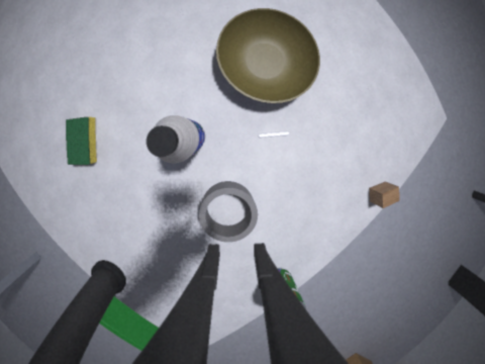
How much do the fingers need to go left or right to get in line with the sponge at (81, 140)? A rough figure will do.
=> Left: 11 inches.
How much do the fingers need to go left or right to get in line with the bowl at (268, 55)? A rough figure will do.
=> Right: 2 inches.
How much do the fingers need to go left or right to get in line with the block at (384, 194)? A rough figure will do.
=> Right: 12 inches.
